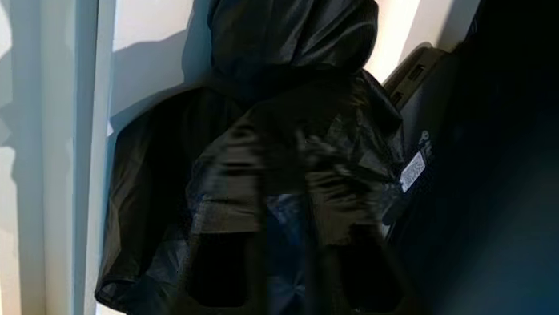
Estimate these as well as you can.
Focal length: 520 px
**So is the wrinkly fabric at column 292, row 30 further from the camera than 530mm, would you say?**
no

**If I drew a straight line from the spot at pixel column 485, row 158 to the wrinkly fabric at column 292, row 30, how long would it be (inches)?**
14.5in

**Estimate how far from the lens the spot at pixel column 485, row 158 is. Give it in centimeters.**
53.5cm

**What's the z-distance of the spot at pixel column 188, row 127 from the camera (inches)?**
9.7in

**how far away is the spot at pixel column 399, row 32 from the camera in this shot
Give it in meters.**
0.371m

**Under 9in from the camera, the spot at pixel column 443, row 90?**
no

